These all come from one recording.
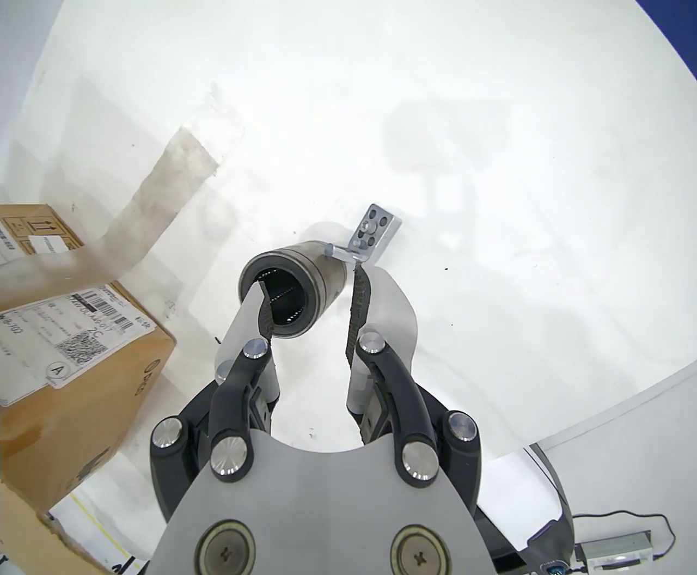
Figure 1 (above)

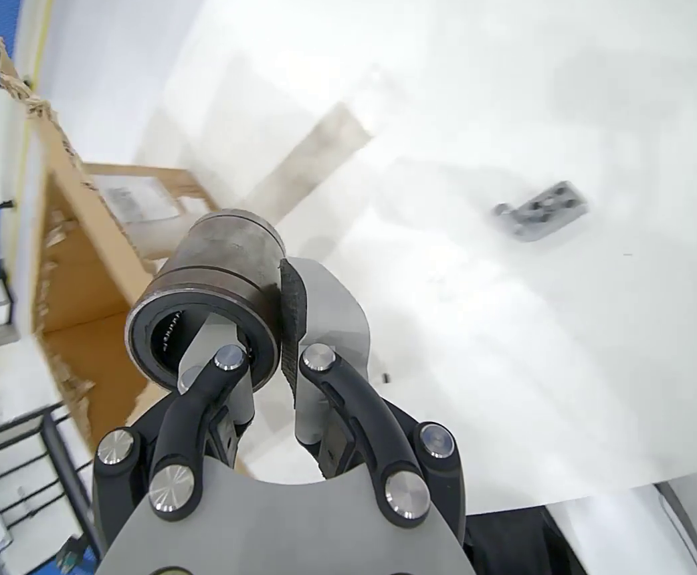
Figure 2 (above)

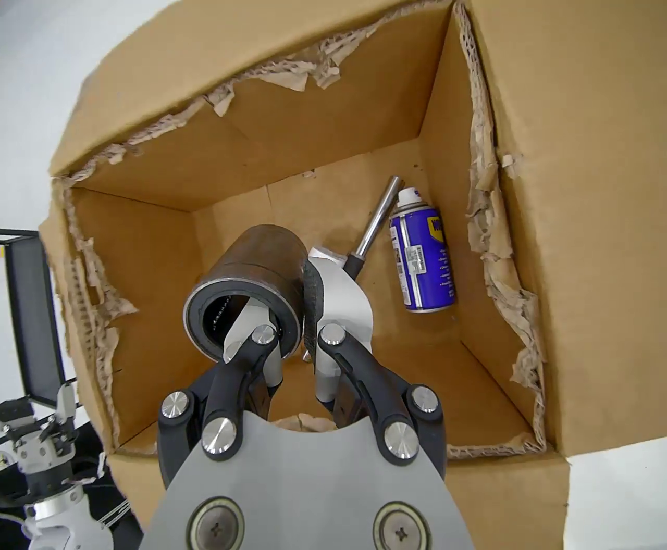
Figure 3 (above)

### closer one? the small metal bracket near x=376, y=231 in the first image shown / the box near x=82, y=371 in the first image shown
The small metal bracket

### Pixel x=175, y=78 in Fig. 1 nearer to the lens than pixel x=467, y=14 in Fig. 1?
No

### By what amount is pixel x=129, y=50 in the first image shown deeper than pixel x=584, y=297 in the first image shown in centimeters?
5.6 cm

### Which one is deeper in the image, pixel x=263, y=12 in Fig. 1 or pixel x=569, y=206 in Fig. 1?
Pixel x=263, y=12 in Fig. 1

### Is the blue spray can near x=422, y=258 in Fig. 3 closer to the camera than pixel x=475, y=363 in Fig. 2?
Yes

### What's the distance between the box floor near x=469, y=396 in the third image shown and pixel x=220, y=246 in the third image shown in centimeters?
30.2 cm

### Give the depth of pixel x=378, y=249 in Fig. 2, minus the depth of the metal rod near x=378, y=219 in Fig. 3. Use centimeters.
4.4 cm

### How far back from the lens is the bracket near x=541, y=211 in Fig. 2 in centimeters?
21.7 cm

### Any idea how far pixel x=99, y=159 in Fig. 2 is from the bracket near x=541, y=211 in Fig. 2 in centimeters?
229.2 cm

